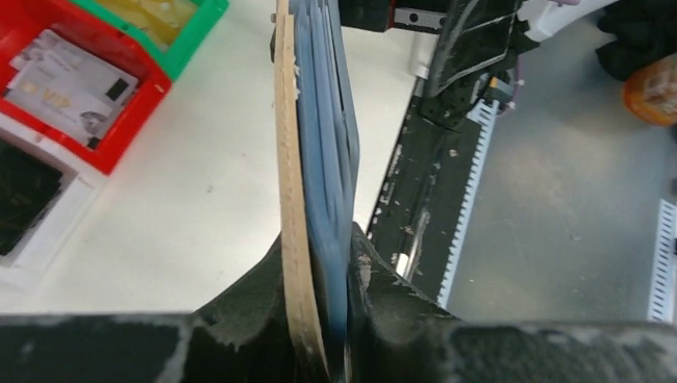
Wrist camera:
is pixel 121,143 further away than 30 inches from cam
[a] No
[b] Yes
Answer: a
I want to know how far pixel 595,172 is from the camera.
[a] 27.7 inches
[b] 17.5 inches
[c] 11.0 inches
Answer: a
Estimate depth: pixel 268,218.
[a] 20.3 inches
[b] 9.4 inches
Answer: a
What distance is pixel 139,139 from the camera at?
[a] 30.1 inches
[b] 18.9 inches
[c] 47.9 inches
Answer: b
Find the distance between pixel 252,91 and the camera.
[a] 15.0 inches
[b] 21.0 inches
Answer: b
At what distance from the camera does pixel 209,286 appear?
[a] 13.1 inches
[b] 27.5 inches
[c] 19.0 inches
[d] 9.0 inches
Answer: c
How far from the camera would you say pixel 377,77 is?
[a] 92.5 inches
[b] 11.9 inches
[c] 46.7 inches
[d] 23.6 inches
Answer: d
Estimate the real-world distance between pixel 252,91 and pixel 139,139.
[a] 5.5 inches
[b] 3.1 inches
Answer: a
